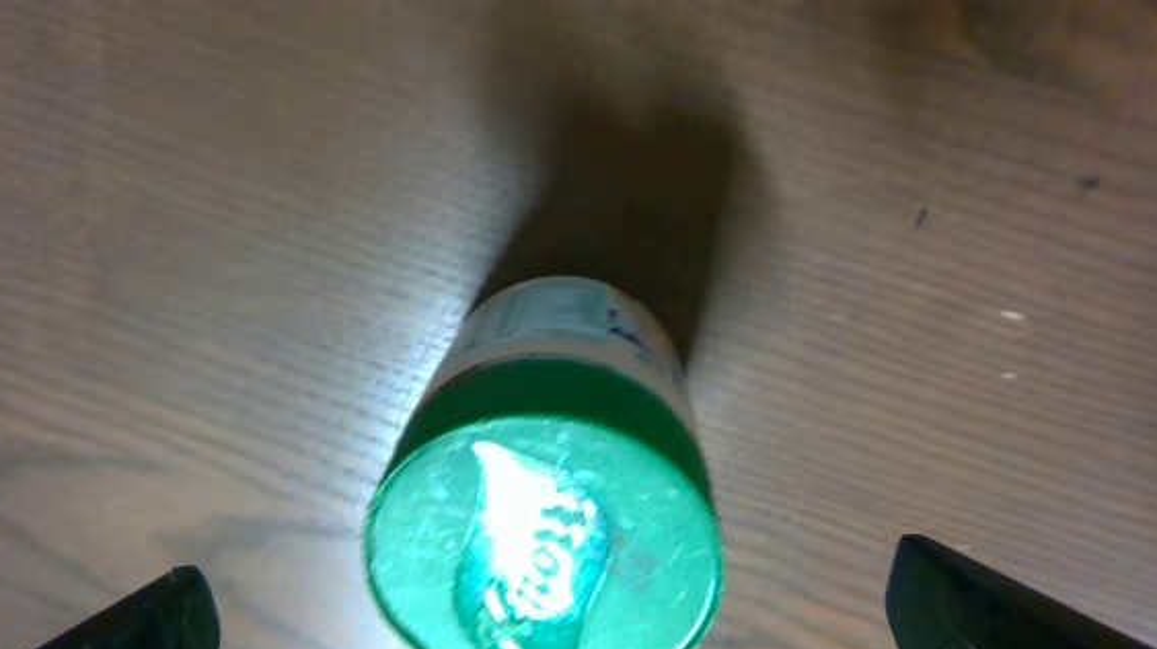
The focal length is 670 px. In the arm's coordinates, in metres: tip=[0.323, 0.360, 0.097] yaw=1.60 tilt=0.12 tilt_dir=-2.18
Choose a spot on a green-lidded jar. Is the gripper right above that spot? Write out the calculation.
Green-lidded jar: at (543, 543)
Where the gripper would land: (548, 514)
Gap right in the image ≈ 0.000 m
Gap up in the image ≈ -0.007 m
Image right, in the arm's axes = (cos(yaw), sin(yaw)) = (cos(1.60), sin(1.60)) = (-0.029, 1.000)
Image up, in the arm's axes = (-sin(yaw), cos(yaw)) = (-1.000, -0.029)
Move = gap right · image right + gap up · image up = 0.000 · (-0.029, 1.000) + (-0.007) · (-1.000, -0.029) = (0.007, 0.000) m
New position = tip + move = (0.323, 0.360) + (0.007, 0.000) = (0.330, 0.360) m
Length of the move = √(0.007² + 0.000²) = 0.007 m
Lined up (within 0.02 m)? 0.007 < 0.02, so yes
